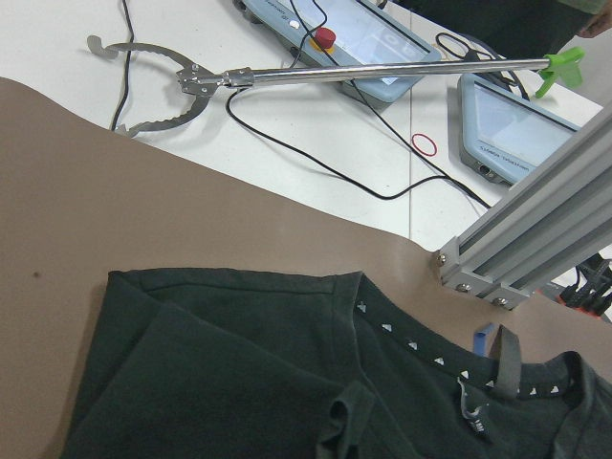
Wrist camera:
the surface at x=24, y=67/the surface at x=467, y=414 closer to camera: The surface at x=467, y=414
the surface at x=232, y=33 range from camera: 61.4 centimetres
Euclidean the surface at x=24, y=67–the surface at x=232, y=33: 26.9 centimetres
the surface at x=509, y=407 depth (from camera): 29.3 centimetres
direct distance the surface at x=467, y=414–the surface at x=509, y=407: 4.3 centimetres
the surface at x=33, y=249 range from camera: 24.1 centimetres
